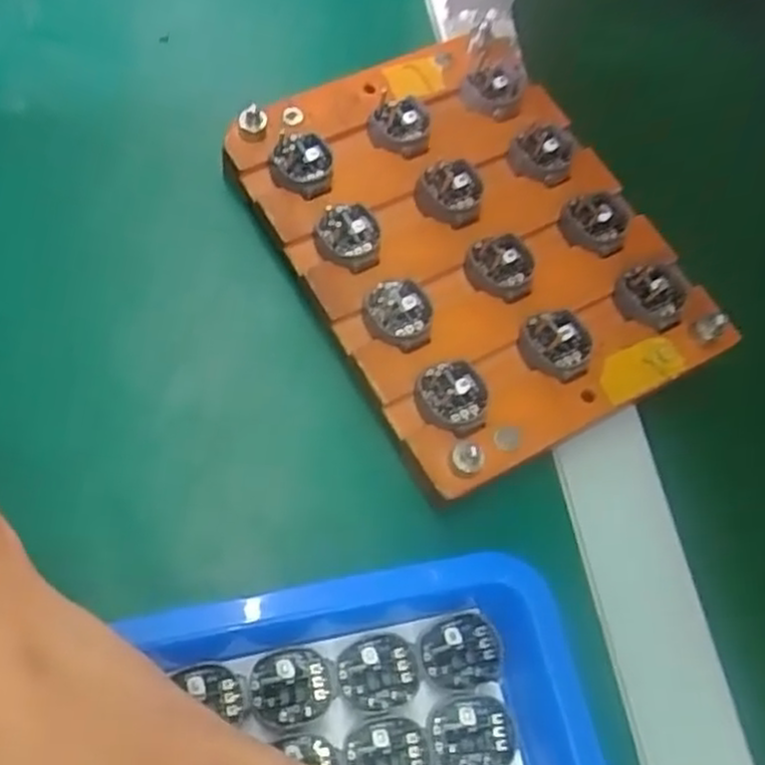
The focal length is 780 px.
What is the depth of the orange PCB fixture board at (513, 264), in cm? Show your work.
Edge pixels: (366, 68), (590, 424)
Actual span: about 17.5 cm
Span in the image = sqrt((590 - 366)^2 + (424 - 68)^2) = 421 px
Depth = focal length * actual span / span in the image = 780 * 17.5 / 421 = 32.4 cm
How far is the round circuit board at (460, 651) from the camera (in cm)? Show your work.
Edge pixels: (419, 651), (501, 651)
Actual span: about 2.8 cm
Span in the image = 501 - 419 = 82 px
Depth = focal length * actual span / span in the image = 780 * 2.8 / 82 = 26.6 cm
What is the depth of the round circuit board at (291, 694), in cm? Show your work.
Edge pixels: (248, 688), (333, 688)
Actual span: about 2.8 cm
Span in the image = 333 - 248 = 85 px
Depth = focal length * actual span / span in the image = 780 * 2.8 / 85 = 25.7 cm
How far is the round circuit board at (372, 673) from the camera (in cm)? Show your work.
Edge pixels: (335, 672), (419, 672)
Actual span: about 2.8 cm
Span in the image = 419 - 335 = 84 px
Depth = focal length * actual span / span in the image = 780 * 2.8 / 84 = 26.0 cm
